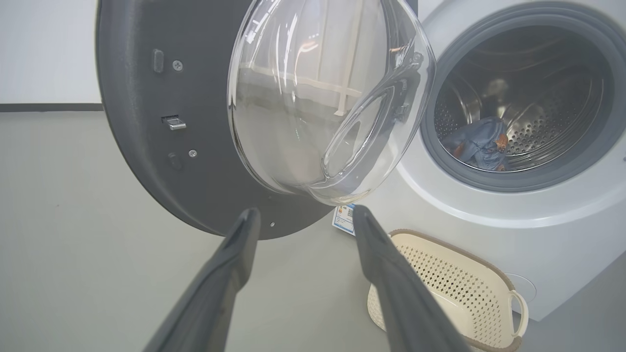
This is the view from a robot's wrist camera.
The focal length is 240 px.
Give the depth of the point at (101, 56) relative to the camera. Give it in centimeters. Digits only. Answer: 16.6
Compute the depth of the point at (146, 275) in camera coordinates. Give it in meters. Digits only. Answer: 0.558
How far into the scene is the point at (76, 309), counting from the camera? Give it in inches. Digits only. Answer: 18.5
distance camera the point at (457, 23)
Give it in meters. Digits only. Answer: 0.412
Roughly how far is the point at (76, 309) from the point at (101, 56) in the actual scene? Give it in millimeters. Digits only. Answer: 590
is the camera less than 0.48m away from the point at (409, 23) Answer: yes
